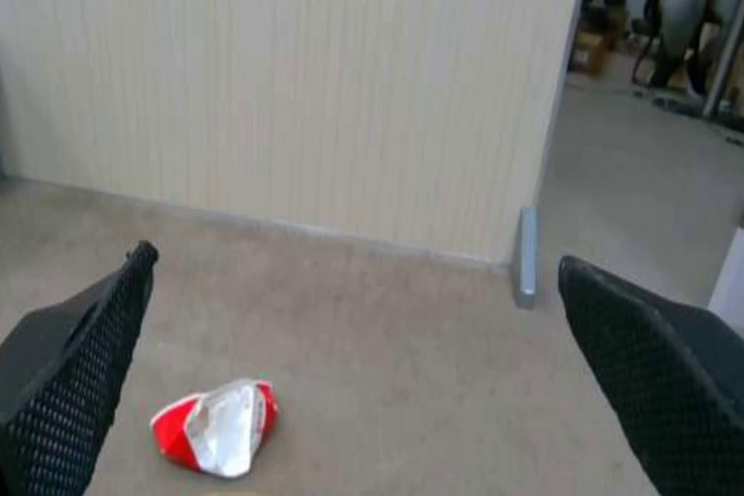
How long is the red-and-white wrapper physically?
1. 15 cm
2. 21 cm
3. 10 cm
4. 30 cm
=> 1
